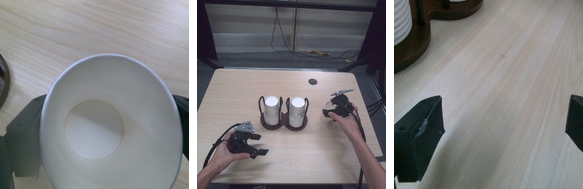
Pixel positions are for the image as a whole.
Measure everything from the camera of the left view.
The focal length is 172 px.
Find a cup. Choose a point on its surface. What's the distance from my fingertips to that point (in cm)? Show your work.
Where the fingertips would meet: pixel (108, 107), depth ~ 11.2 cm
Cup: pixel (113, 130), depth ~ 14.7 cm
Forward = object depth - fingertip depth = 14.7 - 11.2 = 3.5 cm
Right of the fingertips ~ 0.8 cm
Down from the fingertips ~ 2.2 cm
Distance = sqrt(forward**2 + right**2 + down**2) = sqrt(3.5**2 + 0.8**2 + 2.2**2) = 4.2 cm
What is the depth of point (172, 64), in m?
0.191
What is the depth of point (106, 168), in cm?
11.1
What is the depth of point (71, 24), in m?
0.202
